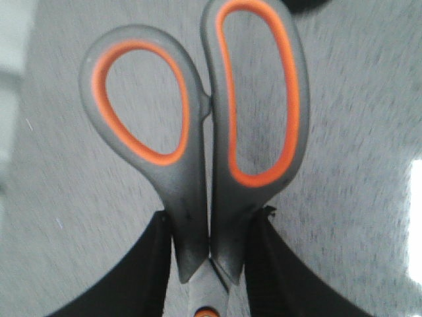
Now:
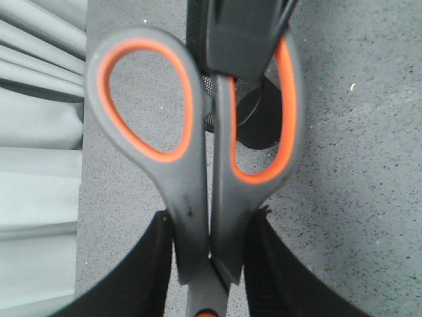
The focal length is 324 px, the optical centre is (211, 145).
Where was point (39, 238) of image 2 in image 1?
out of view
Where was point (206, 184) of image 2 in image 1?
moved
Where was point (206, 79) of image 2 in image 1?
moved
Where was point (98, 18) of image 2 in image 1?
out of view
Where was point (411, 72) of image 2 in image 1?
out of view
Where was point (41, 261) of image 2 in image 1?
out of view
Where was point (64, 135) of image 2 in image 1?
out of view
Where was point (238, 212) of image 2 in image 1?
moved
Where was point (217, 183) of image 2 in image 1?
moved
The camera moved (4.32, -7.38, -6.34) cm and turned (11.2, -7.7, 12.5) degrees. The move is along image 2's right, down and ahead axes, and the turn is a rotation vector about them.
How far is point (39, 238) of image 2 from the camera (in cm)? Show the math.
Same point in image 1: out of view, so can't triangulate
Depth ≈ 50.9 cm
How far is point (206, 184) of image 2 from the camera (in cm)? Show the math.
Same point in image 1: it moved, so can't triangulate
Depth ≈ 11.7 cm
